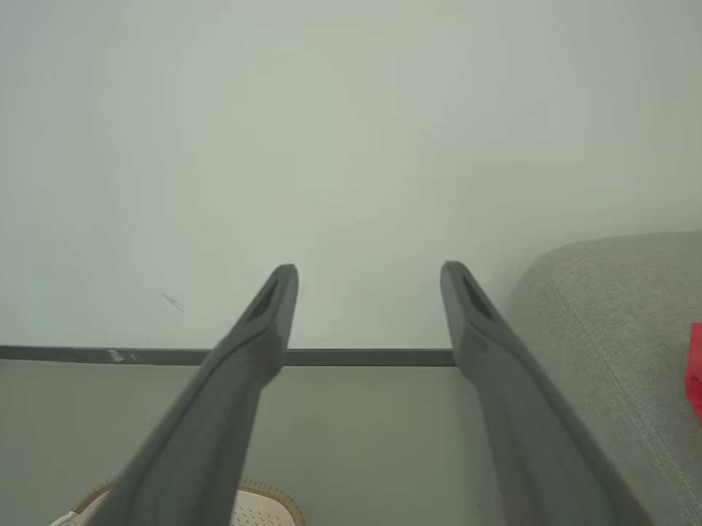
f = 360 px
### Give the depth of pixel (306, 324) relative to the camera. Reply in plain English.
Measured from the camera, pixel (306, 324) is 0.656 m away.

### does pixel (61, 153) sit further than 0.2 m away from the lens
yes

### How far off is pixel (34, 257) from whoever took this picture? Reply in plain English.
Along the camera's viewing axis, pixel (34, 257) is 0.645 m out.

### Estimate the distance between the camera and pixel (202, 271). Reply in plain English.
The depth of pixel (202, 271) is 0.616 m.

### closer to camera: pixel (338, 233) or pixel (564, 71)? Reply in plain English.
In the depth comparison of pixel (338, 233) and pixel (564, 71), the closer one is pixel (564, 71).

